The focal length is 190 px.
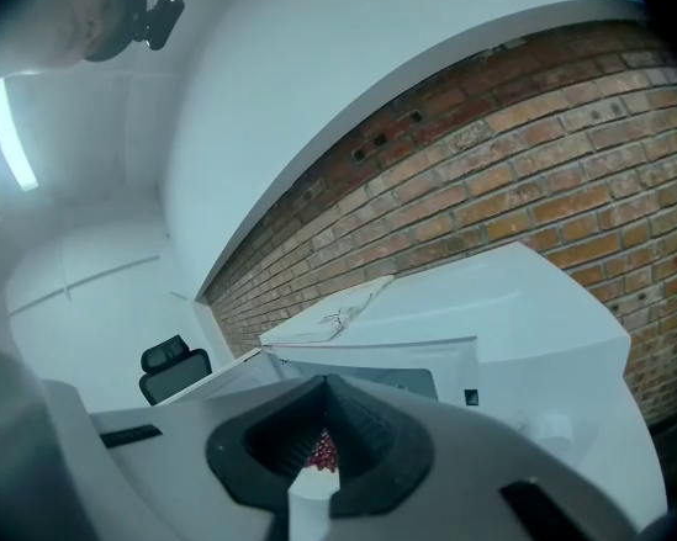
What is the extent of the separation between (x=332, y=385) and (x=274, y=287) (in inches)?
37.81

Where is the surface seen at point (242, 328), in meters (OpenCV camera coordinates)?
(-0.858, 0.509, 1.499)

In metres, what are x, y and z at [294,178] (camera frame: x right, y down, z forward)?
(-0.155, -0.330, 0.623)

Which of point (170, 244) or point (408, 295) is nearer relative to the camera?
point (408, 295)

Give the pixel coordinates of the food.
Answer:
[326,450]

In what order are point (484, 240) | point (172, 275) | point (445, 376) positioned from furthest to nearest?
point (172, 275)
point (484, 240)
point (445, 376)

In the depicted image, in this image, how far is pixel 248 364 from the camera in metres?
0.293

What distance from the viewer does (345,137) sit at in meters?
0.534

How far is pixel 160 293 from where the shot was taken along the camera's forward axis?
5.649 feet

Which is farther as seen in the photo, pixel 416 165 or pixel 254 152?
pixel 254 152

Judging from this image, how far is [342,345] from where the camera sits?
0.644ft

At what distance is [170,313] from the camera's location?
5.744 ft

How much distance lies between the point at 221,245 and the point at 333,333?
98.5 centimetres

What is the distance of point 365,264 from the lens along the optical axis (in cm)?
62.5

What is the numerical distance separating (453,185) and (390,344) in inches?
17.91

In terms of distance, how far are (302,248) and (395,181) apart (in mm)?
443

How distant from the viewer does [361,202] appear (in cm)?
57.4

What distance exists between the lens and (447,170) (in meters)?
0.415
